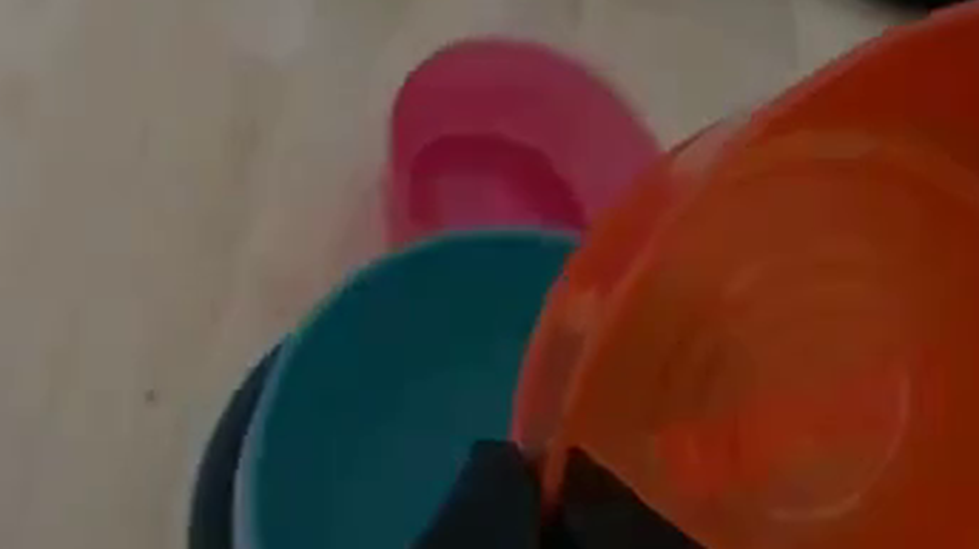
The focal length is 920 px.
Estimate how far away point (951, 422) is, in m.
0.151
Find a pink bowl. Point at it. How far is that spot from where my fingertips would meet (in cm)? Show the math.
Where the fingertips would meet: at (542, 480), depth ~ 11.0 cm
Pink bowl: at (522, 140), depth ~ 41.2 cm
Ahead = object depth - fingertip depth = 41.2 - 11.0 = 30.2 cm
Right of the fingertips ~ 1.9 cm
Down from the fingertips ~ -9.9 cm
Straight-line distance = sqrt(ahead**2 + right**2 + down**2) = sqrt(30.2**2 + 1.9**2 + (-9.9)**2) = 31.8 cm
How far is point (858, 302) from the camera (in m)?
0.143
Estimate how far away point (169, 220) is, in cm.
34.4
